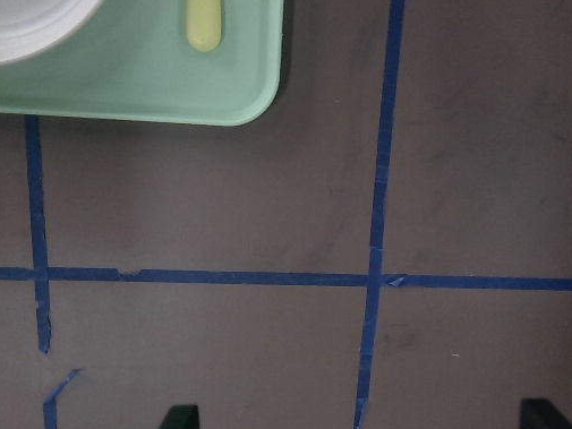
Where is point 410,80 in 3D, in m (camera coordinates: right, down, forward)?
(0.086, -0.093, 0.362)

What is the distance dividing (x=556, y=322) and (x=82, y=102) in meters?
0.39

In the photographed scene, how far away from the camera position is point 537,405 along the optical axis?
133mm

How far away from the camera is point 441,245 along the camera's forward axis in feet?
1.28

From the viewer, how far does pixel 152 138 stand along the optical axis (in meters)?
0.37

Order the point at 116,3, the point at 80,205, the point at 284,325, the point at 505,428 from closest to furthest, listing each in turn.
the point at 116,3
the point at 80,205
the point at 284,325
the point at 505,428

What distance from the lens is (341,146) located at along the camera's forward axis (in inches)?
14.59

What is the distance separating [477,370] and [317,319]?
139mm

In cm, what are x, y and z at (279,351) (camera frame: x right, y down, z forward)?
(-0.5, 10.6, 40.5)

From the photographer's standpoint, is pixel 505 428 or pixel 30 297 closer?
pixel 30 297

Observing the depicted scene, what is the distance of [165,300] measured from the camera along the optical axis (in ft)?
1.29

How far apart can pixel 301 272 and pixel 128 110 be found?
16.5 cm

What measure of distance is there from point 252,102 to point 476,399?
11.62 inches

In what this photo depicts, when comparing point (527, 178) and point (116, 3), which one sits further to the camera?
point (527, 178)

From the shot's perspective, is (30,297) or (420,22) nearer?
(420,22)

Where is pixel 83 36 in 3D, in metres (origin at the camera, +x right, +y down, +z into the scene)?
(-0.131, -0.115, 0.350)

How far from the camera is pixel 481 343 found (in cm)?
40.8

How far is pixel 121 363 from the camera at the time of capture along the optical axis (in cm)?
40.3

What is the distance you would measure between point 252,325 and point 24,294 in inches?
6.50

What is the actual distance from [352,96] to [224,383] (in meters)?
0.24

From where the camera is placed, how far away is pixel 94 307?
15.46 inches

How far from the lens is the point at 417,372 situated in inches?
16.24

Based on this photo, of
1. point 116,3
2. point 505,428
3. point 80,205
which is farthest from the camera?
point 505,428
